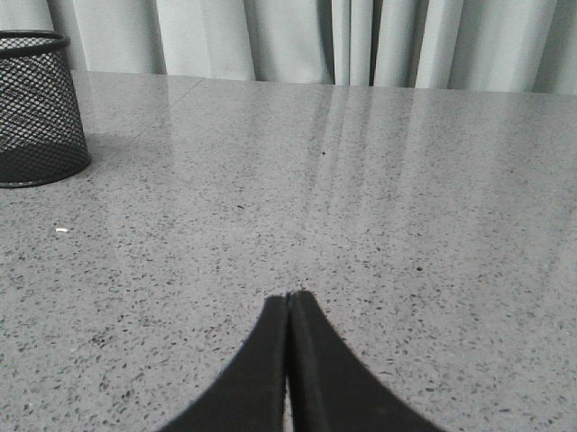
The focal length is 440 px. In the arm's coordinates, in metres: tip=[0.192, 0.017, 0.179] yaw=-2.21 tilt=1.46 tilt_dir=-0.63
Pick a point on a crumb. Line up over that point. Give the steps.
Crumb: pixel (61, 229)
Going straight down, the gripper lands: below the picture
Error right in the picture ≈ -0.143 m
Error up in the picture ≈ 0.153 m
Picture right, in the arm's axes = (cos(yaw), sin(yaw)) = (cos(-2.21), sin(-2.21)) = (-0.597, -0.803)
Picture up, in the arm's axes = (-sin(yaw), cos(yaw)) = (0.803, -0.597)
Move = error right × picture right + error up × picture up = -0.143 × (-0.597, -0.803) + 0.153 × (0.803, -0.597) = (0.208, 0.023) m
New position = tip + move = (0.192, 0.017) + (0.208, 0.023) = (0.400, 0.040) m
Distance to move = √(0.208² + 0.023²) = 0.209 m
Lined up before moving (within 0.02 m)? 0.209 ≥ 0.02, so no
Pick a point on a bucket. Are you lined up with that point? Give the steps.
Bucket: pixel (36, 108)
Going straight down, the gripper lands: below the picture
Error right in the picture ≈ -0.174 m
Error up in the picture ≈ 0.217 m
Picture right, in the arm's axes = (cos(yaw), sin(yaw)) = (cos(-2.21), sin(-2.21)) = (-0.597, -0.803)
Picture up, in the arm's axes = (-sin(yaw), cos(yaw)) = (0.803, -0.597)
Move = error right × picture right + error up × picture up = -0.174 × (-0.597, -0.803) + 0.217 × (0.803, -0.597) = (0.278, 0.010) m
New position = tip + move = (0.192, 0.017) + (0.278, 0.010) = (0.470, 0.027) m
Distance to move = √(0.278² + 0.010²) = 0.278 m
Lined up (within 0.02 m)? 0.278 ≥ 0.02, so no
